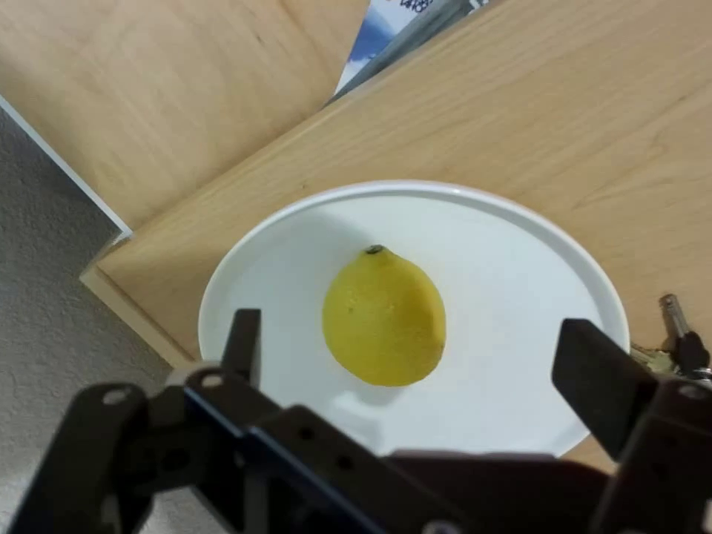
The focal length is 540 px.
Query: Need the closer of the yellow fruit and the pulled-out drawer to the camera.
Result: yellow fruit
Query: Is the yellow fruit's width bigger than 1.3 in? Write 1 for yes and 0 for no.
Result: 1
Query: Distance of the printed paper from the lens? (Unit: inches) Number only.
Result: 11.3
